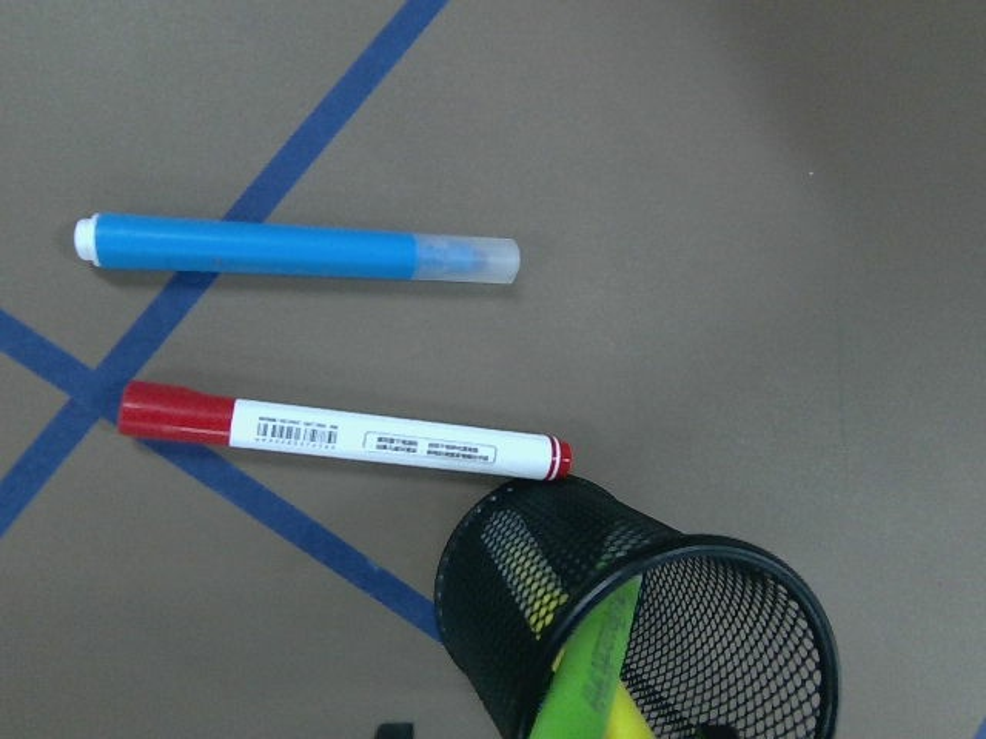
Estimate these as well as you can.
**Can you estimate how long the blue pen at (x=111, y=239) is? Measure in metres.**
I'd put the blue pen at (x=111, y=239) at 0.133m.

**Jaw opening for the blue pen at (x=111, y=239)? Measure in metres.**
About 0.015m, judging by the image.

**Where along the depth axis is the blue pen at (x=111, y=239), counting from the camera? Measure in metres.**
The camera is 0.202m from the blue pen at (x=111, y=239).

